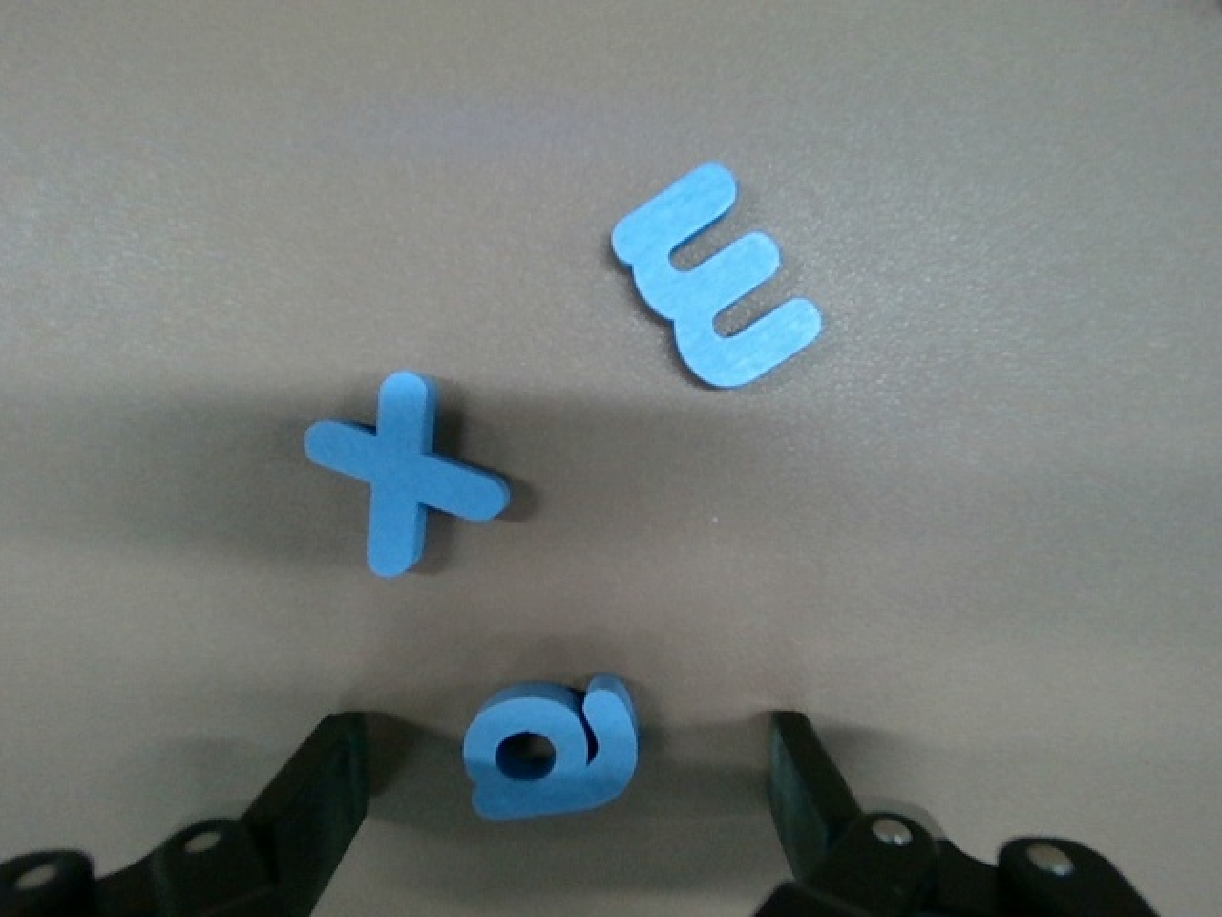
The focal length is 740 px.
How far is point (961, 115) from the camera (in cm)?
13.0
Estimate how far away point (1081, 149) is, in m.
0.130
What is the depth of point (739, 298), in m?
0.131
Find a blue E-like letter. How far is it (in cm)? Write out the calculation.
Location: (722, 277)
Edges: (659, 316), (775, 242)
Size in the image = √((775 − 659)² + (316 − 242)²) = 138 px
Physical size ≈ 2.4 cm
Distance = focal length × physical size ÷ size in the image = 740 × 2.4 ÷ 138 = 12.9 cm
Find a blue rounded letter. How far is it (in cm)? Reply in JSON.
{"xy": [550, 751], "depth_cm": 14.5}
